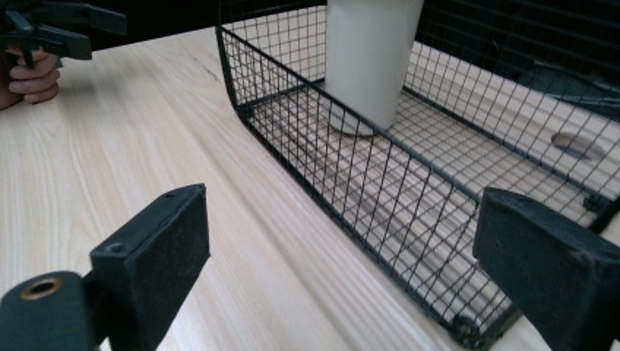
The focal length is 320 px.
**Say whether the point at (513, 103) is located less than 50 cm from the camera that shot this.**
Yes

**When you look at this picture and think about how far things are from the camera, which would you say is nearer, the point at (190, 315) or the point at (293, 25)?**
The point at (190, 315)

**The point at (59, 114) is how far from the camera? A rough figure will do.**
37 cm

**Tell me the distance from the viewpoint to the point at (250, 246). A rough figure will do.**
24 cm

**What's the distance to the point at (439, 138) from the camera position? A rough figure will do.**
34 cm

**What's the camera's distance to the point at (366, 63)? A rough figure will do.**
27 cm

**how far between the point at (190, 315) and the point at (59, 114)
A rough figure will do.**
31 cm

